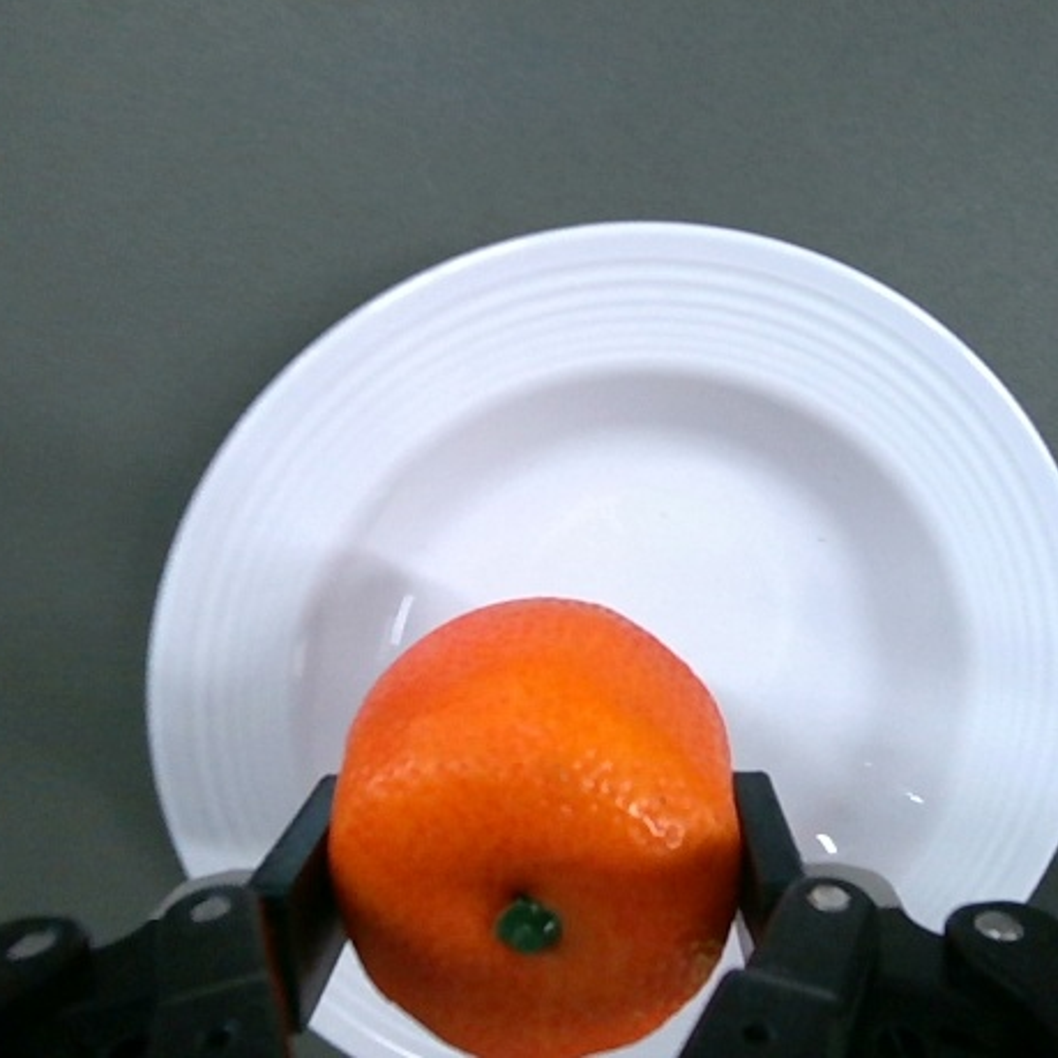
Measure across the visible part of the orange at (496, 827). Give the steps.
Real span ≈ 6.0 cm
Edge pixels: (330, 827), (738, 827)
Span in pixels = 738 − 330 = 408 px
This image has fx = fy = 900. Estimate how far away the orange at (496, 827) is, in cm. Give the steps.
Depth = focal length × real span ÷ span in pixels = 900 × 6.0 ÷ 408 = 13.2 cm
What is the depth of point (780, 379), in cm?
20.7
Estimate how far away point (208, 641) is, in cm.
19.7
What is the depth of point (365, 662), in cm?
21.5
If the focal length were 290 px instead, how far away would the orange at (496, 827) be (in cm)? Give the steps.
Depth = focal length × real span ÷ span in pixels = 290 × 6.0 ÷ 408 = 4.3 cm
